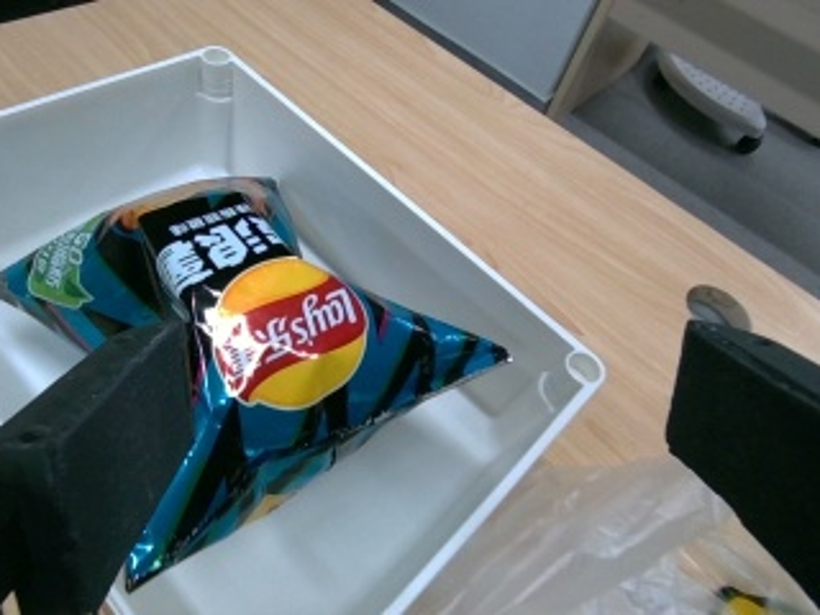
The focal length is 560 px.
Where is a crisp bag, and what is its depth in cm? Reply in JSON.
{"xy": [319, 360], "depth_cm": 20.2}
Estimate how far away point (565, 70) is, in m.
1.424
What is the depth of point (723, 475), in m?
0.084
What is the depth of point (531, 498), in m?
0.249
